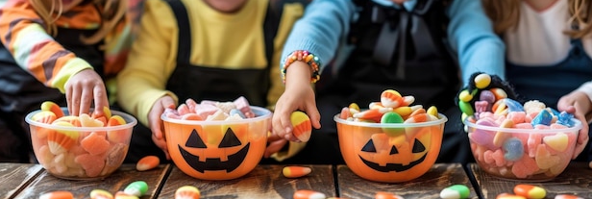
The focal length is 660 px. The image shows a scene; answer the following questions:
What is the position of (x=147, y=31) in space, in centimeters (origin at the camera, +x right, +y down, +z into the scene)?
(-37, -17, 163)

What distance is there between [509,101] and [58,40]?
3.34 feet

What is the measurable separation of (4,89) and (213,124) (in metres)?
0.68

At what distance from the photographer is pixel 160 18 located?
162cm

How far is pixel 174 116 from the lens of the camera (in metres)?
1.19

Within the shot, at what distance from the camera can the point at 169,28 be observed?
1.62m

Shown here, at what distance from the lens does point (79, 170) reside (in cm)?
116

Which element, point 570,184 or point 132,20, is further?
point 132,20

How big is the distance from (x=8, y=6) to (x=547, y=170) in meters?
1.21

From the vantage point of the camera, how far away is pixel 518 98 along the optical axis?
1327 mm

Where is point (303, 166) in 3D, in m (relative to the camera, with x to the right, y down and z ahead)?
(0.01, 0.13, 1.26)

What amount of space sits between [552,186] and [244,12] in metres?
0.86

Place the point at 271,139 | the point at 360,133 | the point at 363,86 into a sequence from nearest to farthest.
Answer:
1. the point at 360,133
2. the point at 271,139
3. the point at 363,86

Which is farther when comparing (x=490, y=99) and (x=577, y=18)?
(x=577, y=18)

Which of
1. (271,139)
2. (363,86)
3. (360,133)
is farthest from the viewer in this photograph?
(363,86)

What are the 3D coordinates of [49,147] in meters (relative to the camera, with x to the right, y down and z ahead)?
(-0.43, 0.08, 1.15)

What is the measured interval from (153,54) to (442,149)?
0.73 meters

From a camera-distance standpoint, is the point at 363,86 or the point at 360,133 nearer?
the point at 360,133

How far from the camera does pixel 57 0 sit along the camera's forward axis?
4.94 ft

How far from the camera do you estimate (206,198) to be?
1.09 metres

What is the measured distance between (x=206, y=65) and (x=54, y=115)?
0.51m

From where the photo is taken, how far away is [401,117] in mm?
1141

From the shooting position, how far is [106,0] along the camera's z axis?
1.62 metres
